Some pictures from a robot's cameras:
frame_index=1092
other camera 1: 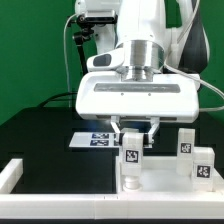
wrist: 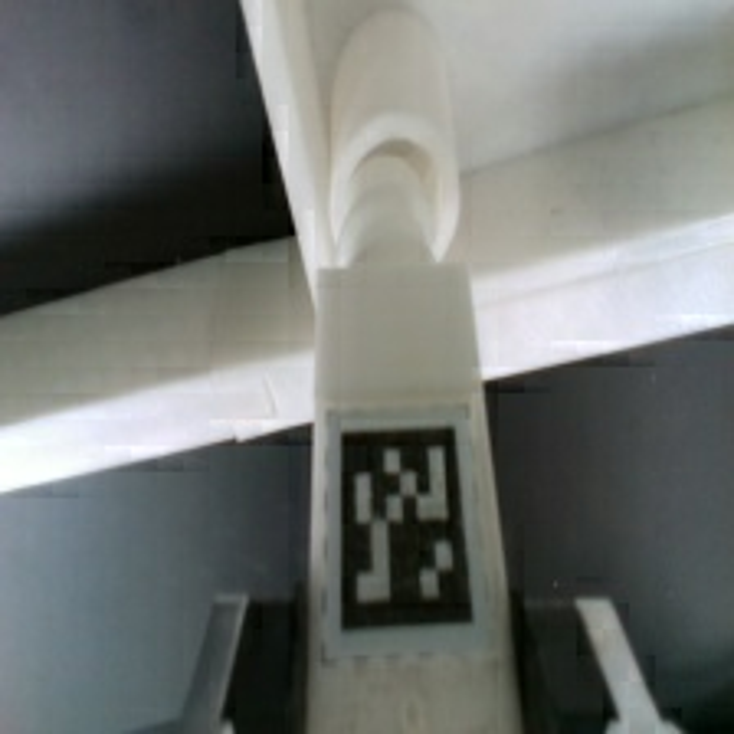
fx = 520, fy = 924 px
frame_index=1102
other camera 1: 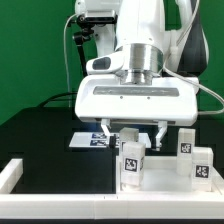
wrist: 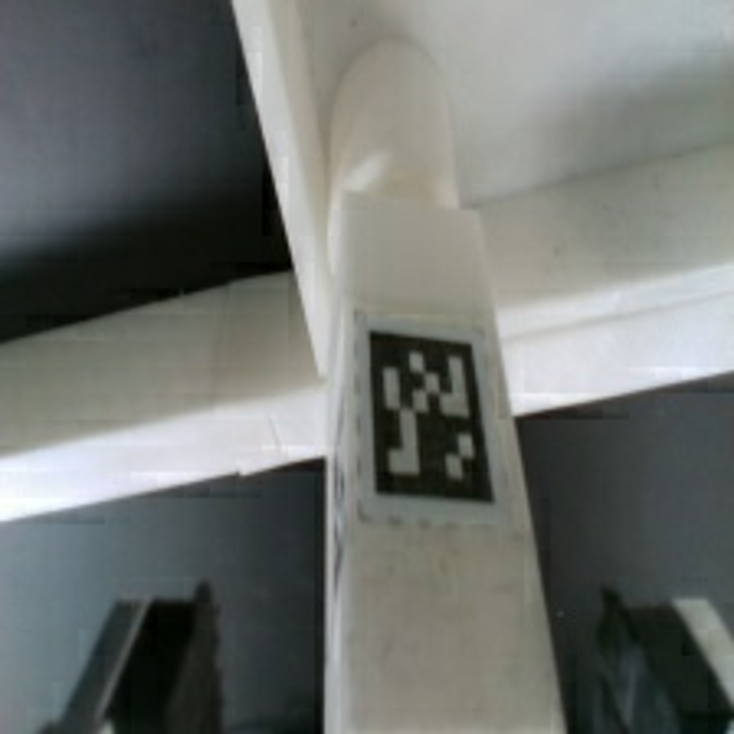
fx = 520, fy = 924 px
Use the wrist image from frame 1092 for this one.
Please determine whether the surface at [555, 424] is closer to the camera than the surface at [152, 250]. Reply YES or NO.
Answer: NO
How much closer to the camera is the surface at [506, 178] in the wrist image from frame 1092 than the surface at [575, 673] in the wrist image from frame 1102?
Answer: 18.3 centimeters
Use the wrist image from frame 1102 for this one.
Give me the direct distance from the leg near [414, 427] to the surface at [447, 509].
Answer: 1.0 centimeters
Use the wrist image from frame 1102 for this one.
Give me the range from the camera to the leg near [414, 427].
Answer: 8.9 centimeters
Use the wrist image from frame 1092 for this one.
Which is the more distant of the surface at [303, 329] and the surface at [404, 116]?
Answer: The surface at [303, 329]
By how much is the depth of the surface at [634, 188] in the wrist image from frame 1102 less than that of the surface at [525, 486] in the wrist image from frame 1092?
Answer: 10.5 centimeters
